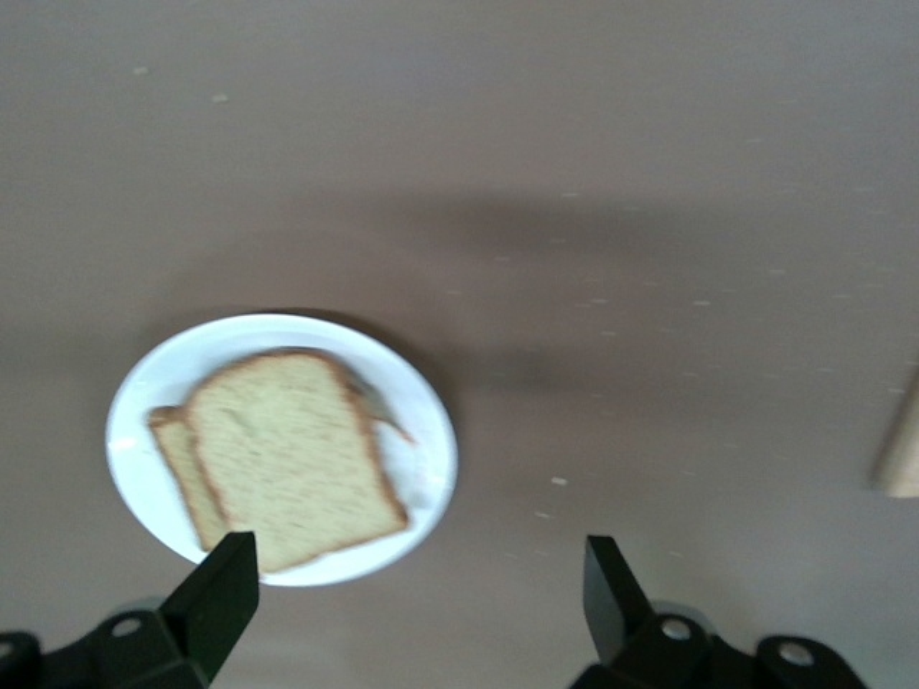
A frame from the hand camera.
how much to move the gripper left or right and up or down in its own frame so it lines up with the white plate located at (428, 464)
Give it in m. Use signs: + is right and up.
(-0.011, -0.049)
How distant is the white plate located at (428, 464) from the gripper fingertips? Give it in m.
0.229
